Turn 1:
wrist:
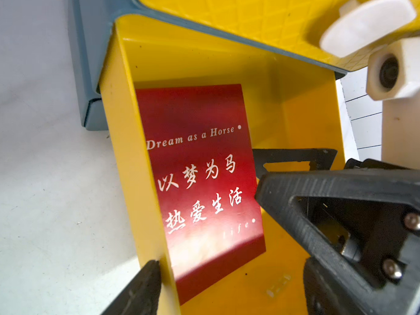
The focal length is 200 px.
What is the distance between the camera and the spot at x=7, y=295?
15.0 cm

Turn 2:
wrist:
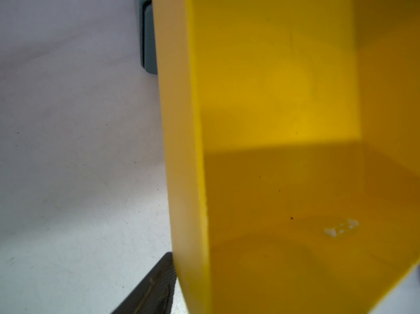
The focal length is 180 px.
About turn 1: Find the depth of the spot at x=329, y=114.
19.0 cm

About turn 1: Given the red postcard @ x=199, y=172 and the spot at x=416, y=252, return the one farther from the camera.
the red postcard @ x=199, y=172

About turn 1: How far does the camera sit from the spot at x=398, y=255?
8.3 cm

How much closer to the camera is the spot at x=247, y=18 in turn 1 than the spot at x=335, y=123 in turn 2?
6.7 cm

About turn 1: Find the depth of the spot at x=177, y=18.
6.9 cm

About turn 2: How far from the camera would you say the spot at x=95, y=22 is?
15.0 cm

